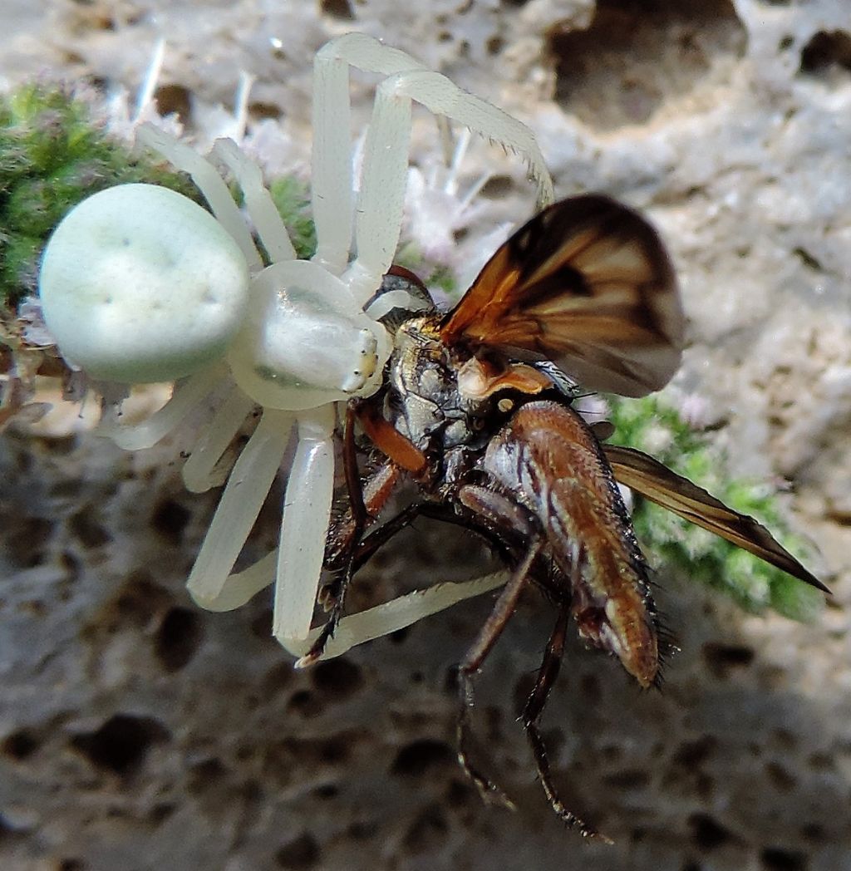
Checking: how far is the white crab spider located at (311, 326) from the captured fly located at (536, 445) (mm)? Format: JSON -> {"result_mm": 5}
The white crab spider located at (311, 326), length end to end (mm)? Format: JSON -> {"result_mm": 12}
